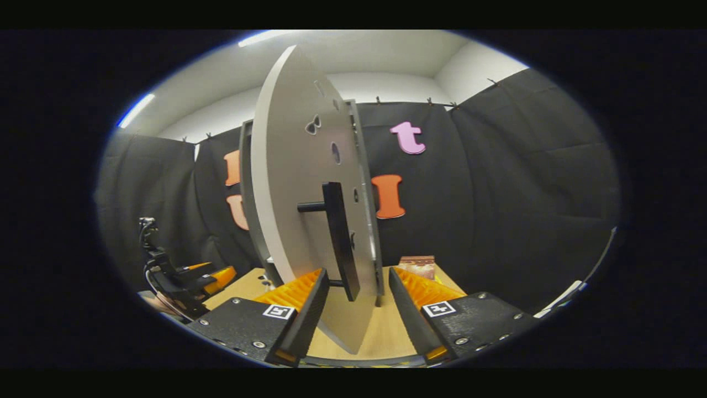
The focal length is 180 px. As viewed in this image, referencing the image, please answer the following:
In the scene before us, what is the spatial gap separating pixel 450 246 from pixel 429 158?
68.2 cm

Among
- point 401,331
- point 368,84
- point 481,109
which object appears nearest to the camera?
point 401,331

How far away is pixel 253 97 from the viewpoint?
4.705ft

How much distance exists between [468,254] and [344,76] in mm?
2279

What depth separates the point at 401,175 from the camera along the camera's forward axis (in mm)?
1067

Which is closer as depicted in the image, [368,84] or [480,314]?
[480,314]

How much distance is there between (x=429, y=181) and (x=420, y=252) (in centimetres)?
53.1

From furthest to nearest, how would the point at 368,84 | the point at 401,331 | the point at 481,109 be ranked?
1. the point at 368,84
2. the point at 481,109
3. the point at 401,331

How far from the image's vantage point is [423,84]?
1570 millimetres

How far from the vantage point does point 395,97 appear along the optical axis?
60.96 inches

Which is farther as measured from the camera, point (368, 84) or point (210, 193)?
point (368, 84)

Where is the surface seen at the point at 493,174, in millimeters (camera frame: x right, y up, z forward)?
(874, 203, 842)

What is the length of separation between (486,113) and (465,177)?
544mm

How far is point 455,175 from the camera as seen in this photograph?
1.016 m

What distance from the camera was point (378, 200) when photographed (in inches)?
42.69

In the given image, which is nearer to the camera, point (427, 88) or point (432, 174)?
point (432, 174)

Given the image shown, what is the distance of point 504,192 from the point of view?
0.782 meters

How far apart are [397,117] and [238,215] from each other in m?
1.339

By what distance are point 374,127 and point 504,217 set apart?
1.076 meters

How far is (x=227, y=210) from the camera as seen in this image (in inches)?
39.85

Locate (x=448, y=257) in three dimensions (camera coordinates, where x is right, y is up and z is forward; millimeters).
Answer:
(650, -421, 1039)

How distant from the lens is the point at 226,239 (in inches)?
40.15

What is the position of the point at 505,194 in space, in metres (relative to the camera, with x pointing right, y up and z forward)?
(0.912, 0.062, 0.772)
